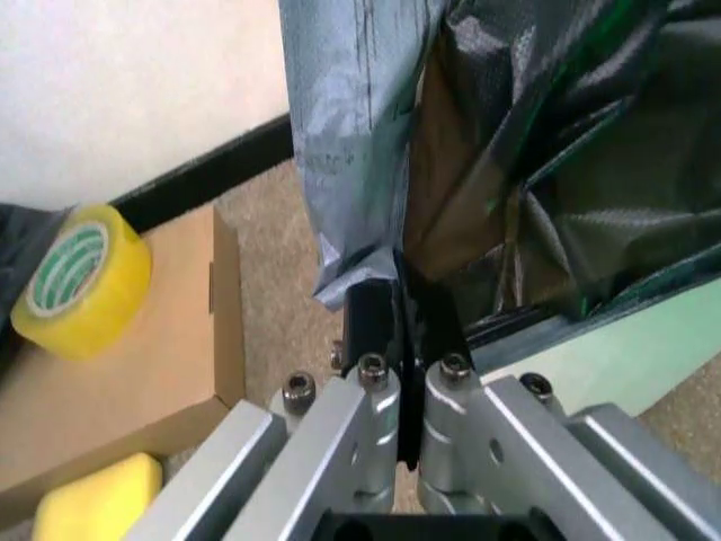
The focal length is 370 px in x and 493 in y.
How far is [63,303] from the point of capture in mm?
352

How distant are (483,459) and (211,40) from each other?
1.447 ft

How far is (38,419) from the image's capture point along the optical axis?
0.334 m

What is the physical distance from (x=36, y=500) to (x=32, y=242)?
0.190 metres

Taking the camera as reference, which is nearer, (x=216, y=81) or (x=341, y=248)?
(x=341, y=248)

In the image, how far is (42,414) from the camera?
33.5cm

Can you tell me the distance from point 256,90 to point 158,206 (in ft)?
0.609

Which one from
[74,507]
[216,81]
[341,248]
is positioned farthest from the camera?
[216,81]

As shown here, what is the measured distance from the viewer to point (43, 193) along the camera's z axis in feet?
1.547

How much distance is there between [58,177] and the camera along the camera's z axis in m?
0.464

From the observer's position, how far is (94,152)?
45.5cm

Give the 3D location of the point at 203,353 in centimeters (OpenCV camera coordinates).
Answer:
(-13.7, 5.3, 31.9)

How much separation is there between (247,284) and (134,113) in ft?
0.704

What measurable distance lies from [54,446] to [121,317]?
0.319 feet

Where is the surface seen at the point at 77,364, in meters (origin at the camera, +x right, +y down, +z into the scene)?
(-0.272, 0.066, 0.347)

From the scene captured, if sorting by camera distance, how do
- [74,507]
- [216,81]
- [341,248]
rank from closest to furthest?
[341,248] < [74,507] < [216,81]

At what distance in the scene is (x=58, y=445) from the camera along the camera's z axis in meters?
0.318

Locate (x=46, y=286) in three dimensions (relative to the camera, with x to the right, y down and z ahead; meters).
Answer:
(-0.302, 0.010, 0.348)

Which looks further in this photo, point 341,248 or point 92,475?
point 92,475

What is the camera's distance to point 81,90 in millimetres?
407

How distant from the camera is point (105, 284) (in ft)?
1.080

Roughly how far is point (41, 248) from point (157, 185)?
0.484 ft
